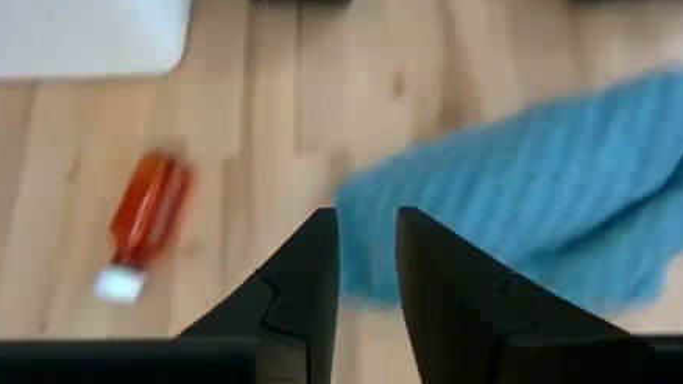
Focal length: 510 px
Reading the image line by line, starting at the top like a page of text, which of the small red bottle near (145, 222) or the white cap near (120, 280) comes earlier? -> The small red bottle
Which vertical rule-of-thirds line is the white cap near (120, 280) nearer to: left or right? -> Left
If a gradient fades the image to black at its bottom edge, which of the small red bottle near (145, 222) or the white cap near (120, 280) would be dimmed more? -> The white cap
